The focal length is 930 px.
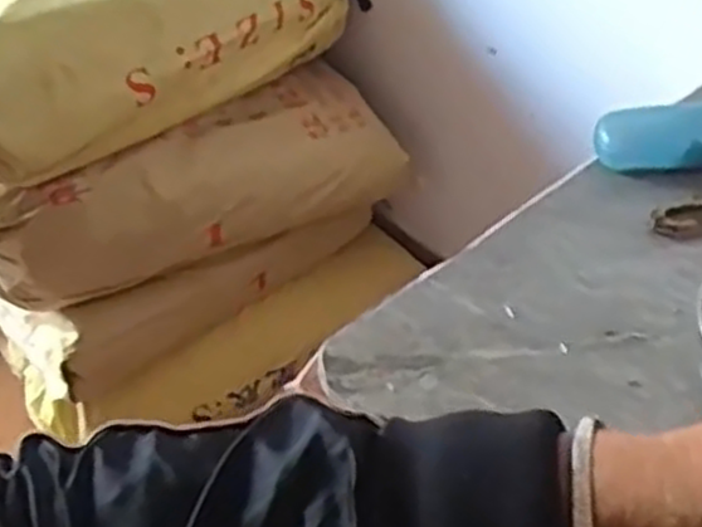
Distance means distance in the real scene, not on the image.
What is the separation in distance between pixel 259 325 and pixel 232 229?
24.4 centimetres

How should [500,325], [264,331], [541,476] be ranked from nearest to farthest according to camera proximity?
[541,476], [500,325], [264,331]

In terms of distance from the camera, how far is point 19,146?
3.492 ft

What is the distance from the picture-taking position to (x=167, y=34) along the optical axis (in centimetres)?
114.7

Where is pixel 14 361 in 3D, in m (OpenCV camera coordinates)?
(-0.563, 0.163, 1.555)

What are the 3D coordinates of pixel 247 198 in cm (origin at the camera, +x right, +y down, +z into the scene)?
(-14.6, -9.2, 129.8)

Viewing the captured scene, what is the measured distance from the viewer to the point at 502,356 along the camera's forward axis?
0.573 meters

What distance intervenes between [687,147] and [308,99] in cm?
80.3

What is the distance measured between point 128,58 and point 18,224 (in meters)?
0.249

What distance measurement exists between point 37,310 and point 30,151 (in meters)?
0.268

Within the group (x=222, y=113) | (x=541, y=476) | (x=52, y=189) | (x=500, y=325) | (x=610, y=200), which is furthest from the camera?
(x=222, y=113)

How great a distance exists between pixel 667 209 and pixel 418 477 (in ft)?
1.470

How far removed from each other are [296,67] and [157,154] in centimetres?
32.3

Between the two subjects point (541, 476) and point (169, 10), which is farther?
point (169, 10)

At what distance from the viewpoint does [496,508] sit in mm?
255

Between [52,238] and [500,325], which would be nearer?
[500,325]

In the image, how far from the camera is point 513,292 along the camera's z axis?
60.0cm

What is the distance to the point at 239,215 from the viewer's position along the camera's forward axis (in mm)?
1290

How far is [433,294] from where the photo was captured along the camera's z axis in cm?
60.3

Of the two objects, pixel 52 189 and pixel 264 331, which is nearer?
pixel 52 189

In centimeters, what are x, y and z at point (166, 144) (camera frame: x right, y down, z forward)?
(-24.4, -15.8, 121.6)

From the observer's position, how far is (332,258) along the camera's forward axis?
1.566 meters

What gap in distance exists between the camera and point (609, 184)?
68.2 cm
